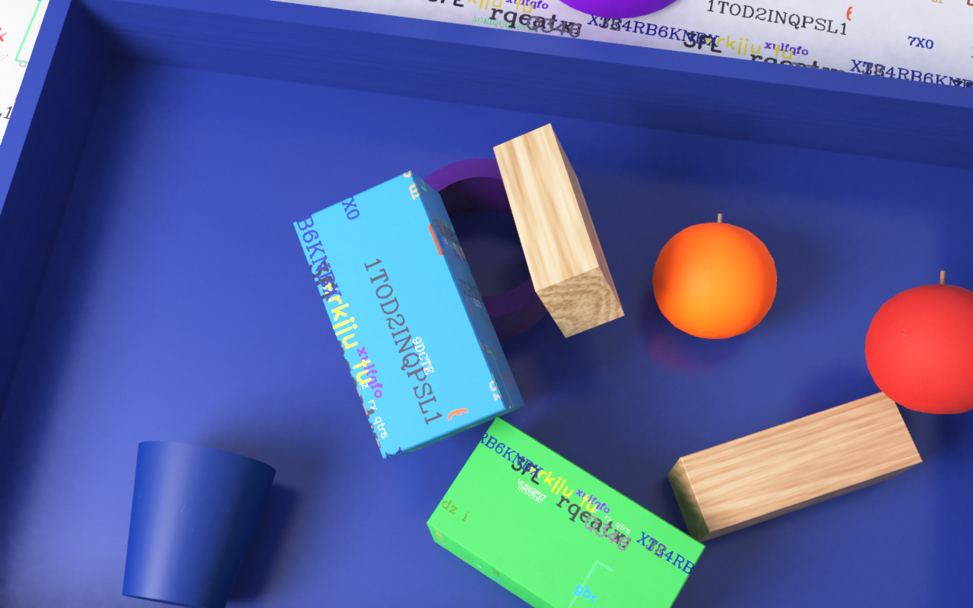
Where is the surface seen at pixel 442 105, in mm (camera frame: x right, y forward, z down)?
(-29, 719, -131)

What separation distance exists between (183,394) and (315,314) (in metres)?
0.09

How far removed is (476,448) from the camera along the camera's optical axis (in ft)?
1.86

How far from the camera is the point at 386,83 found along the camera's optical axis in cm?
70.9

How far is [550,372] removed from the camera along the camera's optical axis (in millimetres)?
657

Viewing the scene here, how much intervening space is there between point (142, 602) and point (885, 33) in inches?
23.37

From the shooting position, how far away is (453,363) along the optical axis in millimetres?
540

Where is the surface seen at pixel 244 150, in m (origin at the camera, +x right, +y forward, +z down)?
(-0.157, 0.709, -0.099)

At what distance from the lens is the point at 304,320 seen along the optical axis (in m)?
0.67

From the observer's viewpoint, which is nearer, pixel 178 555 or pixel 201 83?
pixel 178 555

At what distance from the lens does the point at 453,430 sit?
538 millimetres

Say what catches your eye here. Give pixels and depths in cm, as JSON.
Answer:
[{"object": "block", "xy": [557, 232], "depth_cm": 56.0}, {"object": "box", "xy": [558, 530], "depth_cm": 55.3}]

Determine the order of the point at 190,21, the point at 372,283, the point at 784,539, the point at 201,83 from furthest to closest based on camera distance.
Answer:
the point at 201,83, the point at 190,21, the point at 784,539, the point at 372,283

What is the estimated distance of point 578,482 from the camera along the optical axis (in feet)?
1.84

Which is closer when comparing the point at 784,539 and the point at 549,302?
the point at 549,302

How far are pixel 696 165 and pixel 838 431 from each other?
201 millimetres

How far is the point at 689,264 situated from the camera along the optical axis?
0.61 meters

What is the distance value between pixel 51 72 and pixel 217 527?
294mm
